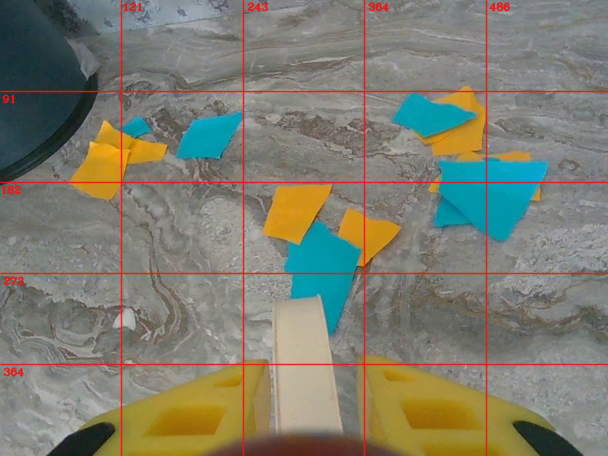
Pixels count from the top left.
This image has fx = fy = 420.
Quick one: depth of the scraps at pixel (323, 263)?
~0.33 m.

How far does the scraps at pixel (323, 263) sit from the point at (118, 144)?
~0.28 m.

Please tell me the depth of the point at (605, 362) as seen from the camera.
~0.25 m.

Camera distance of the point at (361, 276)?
~0.32 m.

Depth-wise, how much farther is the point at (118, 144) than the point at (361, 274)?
~0.14 m.

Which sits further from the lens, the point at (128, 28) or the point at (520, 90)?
The point at (128, 28).

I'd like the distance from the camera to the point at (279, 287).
~0.33 m.

